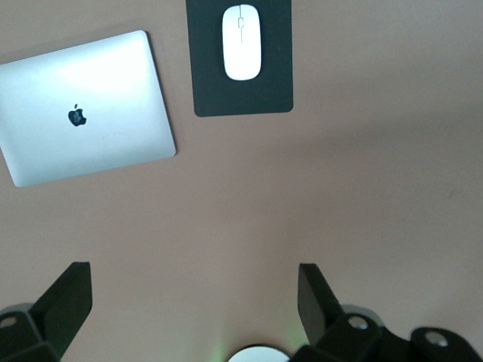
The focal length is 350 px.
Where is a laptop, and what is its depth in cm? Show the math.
Position in the image: (79, 110)
Endpoints: (59, 50), (90, 173)
Span in pixels = sqrt((90 - 59)^2 + (173 - 50)^2) = 127 px
Physical span: about 21.4 cm
Distance = focal length * physical span / span in pixels = 350 * 21.4 / 127 = 59.0 cm
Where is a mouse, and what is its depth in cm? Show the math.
Position in the image: (241, 21)
Endpoints: (240, 5), (243, 80)
Span in pixels = sqrt((243 - 240)^2 + (80 - 5)^2) = 75 px
Physical span: about 11.4 cm
Distance = focal length * physical span / span in pixels = 350 * 11.4 / 75 = 53.2 cm
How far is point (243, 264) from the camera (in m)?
0.656
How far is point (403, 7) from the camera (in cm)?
54.0
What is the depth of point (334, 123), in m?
0.587
